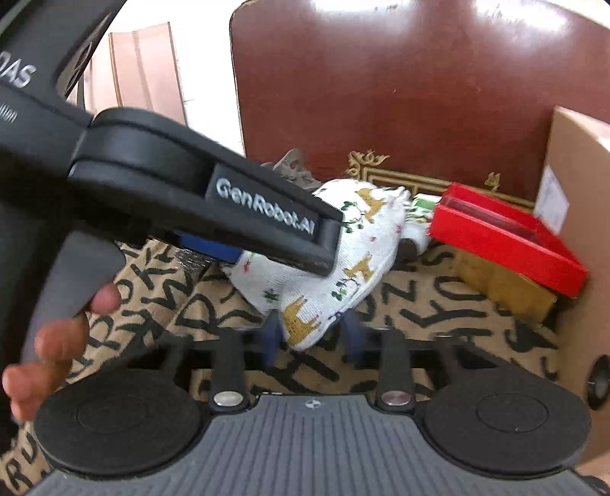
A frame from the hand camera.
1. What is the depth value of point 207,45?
0.318 metres
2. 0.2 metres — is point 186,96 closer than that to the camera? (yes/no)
no
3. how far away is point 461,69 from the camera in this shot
0.207 metres
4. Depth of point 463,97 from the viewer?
0.223 metres
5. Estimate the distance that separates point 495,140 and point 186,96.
0.443 metres
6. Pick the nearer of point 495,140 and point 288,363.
point 288,363
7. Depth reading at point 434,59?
0.214 metres
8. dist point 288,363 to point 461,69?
0.289 metres
